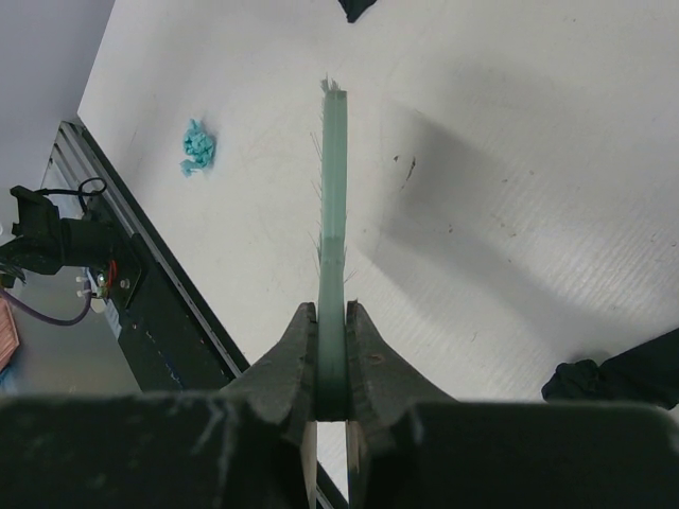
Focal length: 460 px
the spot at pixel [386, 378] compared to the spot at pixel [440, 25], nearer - the spot at pixel [386, 378]
